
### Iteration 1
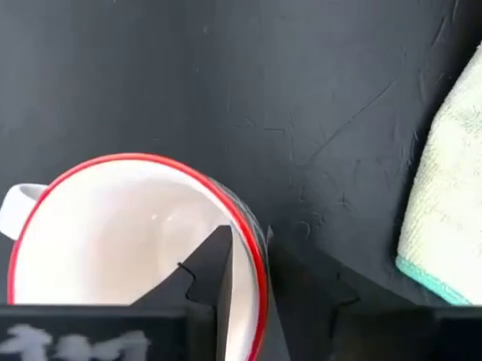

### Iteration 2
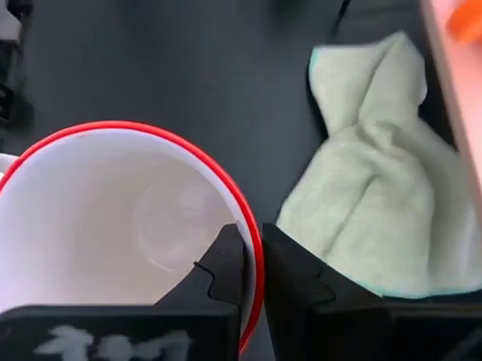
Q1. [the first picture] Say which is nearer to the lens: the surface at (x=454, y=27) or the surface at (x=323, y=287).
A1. The surface at (x=323, y=287)

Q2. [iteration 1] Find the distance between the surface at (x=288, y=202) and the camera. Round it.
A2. About 0.19 m

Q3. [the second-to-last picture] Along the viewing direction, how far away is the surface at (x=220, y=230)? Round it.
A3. About 0.10 m

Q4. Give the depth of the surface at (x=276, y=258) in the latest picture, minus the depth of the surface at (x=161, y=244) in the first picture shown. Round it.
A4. -0.07 m

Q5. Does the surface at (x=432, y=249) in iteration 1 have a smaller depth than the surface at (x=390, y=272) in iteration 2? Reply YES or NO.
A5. YES

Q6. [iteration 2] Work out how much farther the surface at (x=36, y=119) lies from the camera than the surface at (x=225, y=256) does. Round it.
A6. About 0.31 m

